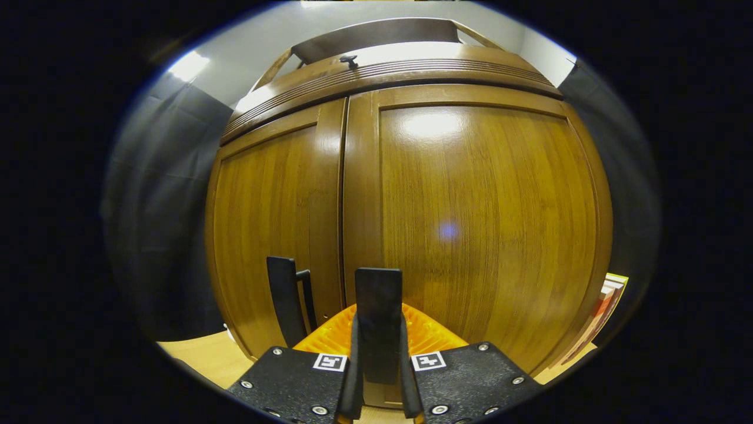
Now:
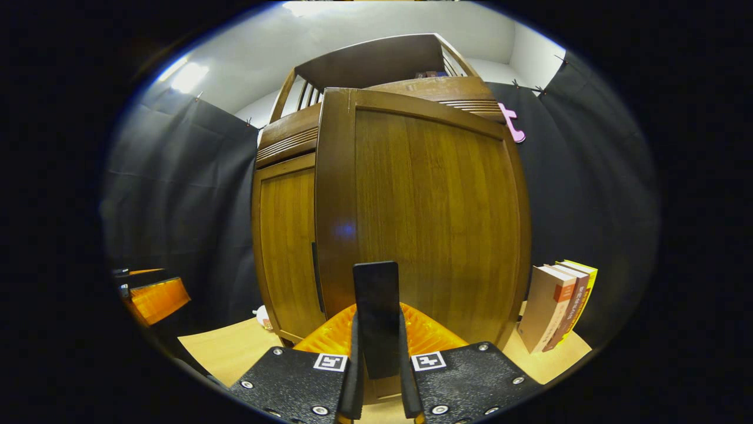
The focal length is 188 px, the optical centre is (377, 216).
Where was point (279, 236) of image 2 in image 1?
[233, 239]
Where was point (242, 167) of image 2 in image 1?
hidden
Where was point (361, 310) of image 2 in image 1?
on the gripper
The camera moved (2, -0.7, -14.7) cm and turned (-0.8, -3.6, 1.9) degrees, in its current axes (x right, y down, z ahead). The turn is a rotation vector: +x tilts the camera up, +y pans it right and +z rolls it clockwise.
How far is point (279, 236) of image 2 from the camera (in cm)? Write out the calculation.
Same point in image 1: (233, 239)
Lens distortion: too large to triangulate
Depth ≈ 37.7 cm
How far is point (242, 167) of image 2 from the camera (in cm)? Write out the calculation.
Same point in image 1: hidden, so can't triangulate
Depth ≈ 99.1 cm
